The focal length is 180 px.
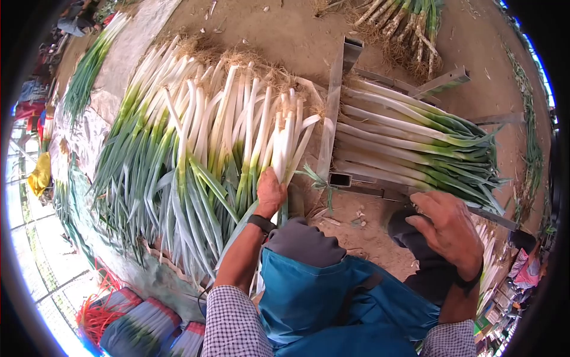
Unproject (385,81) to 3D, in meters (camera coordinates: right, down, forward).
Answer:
(0.284, -0.270, 0.403)

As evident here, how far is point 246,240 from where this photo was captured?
0.388m

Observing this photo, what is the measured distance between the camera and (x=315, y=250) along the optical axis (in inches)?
9.10

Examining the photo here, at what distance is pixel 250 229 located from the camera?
410 mm

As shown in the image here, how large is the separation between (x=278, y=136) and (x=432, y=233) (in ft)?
1.604

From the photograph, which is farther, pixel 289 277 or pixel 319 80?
pixel 319 80

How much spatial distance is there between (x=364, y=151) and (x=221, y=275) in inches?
17.13

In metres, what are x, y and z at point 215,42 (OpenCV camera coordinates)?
(-0.307, -0.605, 0.608)

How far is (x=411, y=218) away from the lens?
0.739ft

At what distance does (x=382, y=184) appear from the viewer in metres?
0.626

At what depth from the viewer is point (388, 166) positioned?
1.395 feet

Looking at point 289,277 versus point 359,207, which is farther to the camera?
point 359,207

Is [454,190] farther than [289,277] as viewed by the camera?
Yes

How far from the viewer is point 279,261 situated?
0.211 metres

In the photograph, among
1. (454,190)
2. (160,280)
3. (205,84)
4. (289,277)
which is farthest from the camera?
(160,280)

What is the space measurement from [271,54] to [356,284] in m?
0.802

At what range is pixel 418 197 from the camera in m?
0.221

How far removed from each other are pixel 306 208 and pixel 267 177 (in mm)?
232

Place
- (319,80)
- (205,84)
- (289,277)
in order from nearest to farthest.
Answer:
(289,277) → (205,84) → (319,80)

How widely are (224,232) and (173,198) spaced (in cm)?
24.7

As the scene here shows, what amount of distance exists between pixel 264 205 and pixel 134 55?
1140 mm

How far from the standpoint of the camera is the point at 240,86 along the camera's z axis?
22.91 inches

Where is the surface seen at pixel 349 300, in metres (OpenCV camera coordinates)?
(0.136, 0.258, 0.303)
